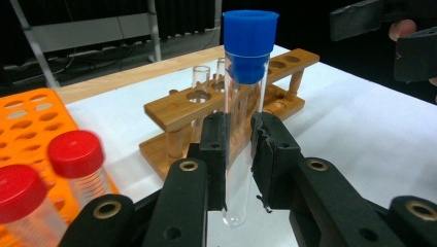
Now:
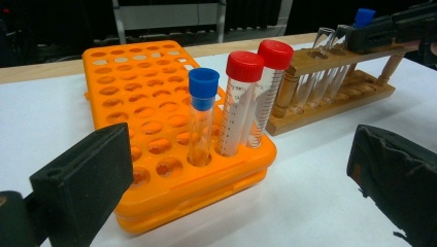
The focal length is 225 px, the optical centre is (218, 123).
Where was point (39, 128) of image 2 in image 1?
out of view
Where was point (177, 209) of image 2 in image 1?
out of view
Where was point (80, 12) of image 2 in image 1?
out of view
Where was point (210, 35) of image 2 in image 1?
[147, 46]
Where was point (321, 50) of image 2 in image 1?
[203, 88]
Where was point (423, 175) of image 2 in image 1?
on the gripper
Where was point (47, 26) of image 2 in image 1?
out of view
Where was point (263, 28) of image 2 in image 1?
[201, 32]
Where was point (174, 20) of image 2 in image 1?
[102, 35]
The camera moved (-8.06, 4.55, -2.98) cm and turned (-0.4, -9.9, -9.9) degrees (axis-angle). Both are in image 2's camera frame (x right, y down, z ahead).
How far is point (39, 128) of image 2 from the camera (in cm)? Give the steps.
Same point in image 1: out of view, so can't triangulate
Estimated depth: about 23.8 cm
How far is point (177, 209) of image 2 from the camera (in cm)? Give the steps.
Same point in image 1: out of view, so can't triangulate
Estimated depth: about 15.9 cm
